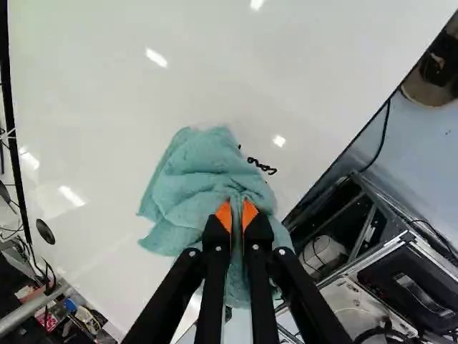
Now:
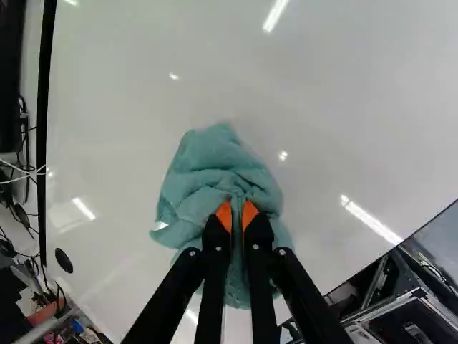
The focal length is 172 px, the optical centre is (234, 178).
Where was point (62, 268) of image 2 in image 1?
[44, 239]
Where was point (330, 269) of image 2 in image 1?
[293, 180]
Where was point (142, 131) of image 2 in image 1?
[92, 58]
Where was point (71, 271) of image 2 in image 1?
[53, 242]
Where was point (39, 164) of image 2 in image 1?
[9, 127]
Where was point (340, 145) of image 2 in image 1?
[288, 22]
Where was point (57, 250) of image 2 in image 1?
[38, 221]
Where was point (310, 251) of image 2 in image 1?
[271, 163]
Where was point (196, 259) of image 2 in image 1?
on the gripper
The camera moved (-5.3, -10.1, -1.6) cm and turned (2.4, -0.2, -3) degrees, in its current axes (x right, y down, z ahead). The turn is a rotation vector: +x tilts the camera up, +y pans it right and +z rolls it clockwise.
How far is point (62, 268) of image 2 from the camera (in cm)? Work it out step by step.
Same point in image 1: (44, 239)
Lens distortion: too large to triangulate
Estimated depth ≈ 54.4 cm
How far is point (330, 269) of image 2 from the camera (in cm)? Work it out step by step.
Same point in image 1: (293, 180)
Lens distortion: small
Corrected for the turn = (293, 180) rotated by (-2.4, 0.2, 3) degrees = (293, 190)
Parallax in y = 190 − 269 = -79 px
Pixels from centre = 190 − 178 = 12 px
Depth = (focal length × move down − pixels from centre × move ahead) / parallax = (172 × (-10.1) − 12 × (-1.6)) / (-79) = (-1737.2 − (-19.2)) / (-79) = -1718 / (-79) = 21.7 cm
